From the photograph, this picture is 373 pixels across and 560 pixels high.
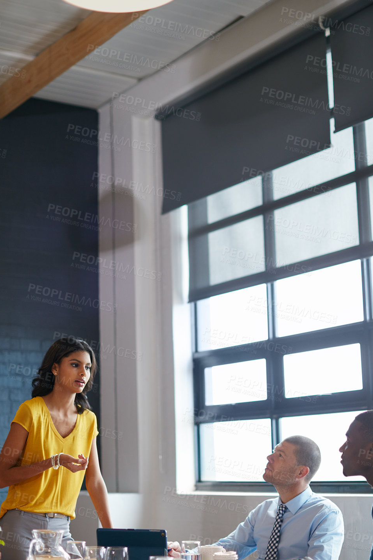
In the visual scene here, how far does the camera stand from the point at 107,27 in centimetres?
423

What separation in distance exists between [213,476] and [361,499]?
4.71 feet

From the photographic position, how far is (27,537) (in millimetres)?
2845

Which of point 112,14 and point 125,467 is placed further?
point 125,467

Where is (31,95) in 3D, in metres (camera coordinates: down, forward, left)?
(-1.27, 4.82, 1.07)

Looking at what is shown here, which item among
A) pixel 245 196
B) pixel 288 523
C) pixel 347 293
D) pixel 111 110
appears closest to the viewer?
pixel 288 523

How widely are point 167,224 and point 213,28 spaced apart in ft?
4.50

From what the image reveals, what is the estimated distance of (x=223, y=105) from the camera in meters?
4.72

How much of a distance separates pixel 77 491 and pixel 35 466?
270 millimetres

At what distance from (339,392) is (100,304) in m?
2.23

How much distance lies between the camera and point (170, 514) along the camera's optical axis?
15.3ft

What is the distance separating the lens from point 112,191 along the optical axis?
545 cm

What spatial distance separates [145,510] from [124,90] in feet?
10.2

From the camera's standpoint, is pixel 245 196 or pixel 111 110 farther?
pixel 111 110

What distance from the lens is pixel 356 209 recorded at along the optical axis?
12.5 ft

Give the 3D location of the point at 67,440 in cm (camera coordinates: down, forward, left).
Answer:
(72, 310, 54)

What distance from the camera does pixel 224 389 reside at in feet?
15.3

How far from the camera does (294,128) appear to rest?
4.17 meters

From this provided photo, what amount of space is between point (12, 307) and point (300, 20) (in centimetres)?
270

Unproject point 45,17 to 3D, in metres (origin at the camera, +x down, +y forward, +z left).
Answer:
(-1.66, 4.46, 0.89)

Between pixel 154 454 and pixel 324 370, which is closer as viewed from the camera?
pixel 324 370

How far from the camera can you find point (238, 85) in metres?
4.61

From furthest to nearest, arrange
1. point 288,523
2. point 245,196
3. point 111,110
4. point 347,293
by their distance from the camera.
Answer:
point 111,110 > point 245,196 > point 347,293 > point 288,523
